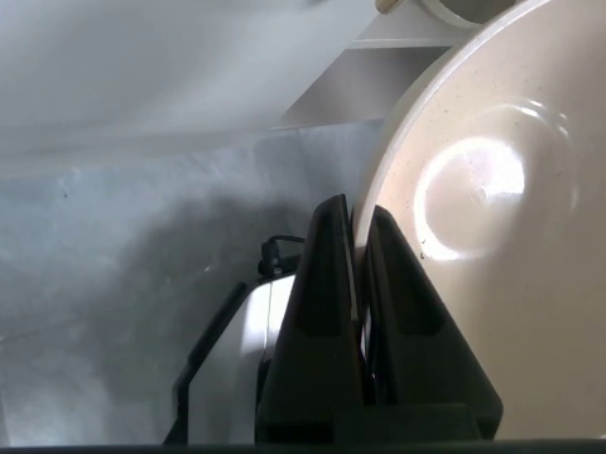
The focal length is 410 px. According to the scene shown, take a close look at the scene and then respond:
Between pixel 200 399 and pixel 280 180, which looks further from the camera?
pixel 280 180

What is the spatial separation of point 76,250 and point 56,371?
194 millimetres

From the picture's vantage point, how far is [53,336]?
658mm

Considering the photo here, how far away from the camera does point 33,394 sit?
651mm

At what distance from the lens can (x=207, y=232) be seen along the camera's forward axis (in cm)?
73.2

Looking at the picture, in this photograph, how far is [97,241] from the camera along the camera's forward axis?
0.675 metres

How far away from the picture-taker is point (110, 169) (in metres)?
0.678

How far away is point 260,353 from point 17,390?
41.6cm

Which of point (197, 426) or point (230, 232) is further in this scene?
point (230, 232)

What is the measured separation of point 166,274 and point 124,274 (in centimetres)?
6.5

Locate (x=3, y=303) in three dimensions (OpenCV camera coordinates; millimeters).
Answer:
(-452, 116, 636)

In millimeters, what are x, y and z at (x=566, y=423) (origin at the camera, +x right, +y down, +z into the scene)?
(89, 67, 134)

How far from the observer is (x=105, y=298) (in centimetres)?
68.0

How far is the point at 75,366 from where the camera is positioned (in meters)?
0.669

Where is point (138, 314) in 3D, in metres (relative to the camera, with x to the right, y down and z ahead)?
(-0.275, 0.147, 0.697)

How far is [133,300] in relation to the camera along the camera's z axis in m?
0.693

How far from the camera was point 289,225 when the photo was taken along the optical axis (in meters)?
0.782

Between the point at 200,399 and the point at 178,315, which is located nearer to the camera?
the point at 200,399

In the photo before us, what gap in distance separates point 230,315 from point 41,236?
354 millimetres

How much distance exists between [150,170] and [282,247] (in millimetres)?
282

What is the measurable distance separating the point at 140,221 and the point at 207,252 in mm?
121
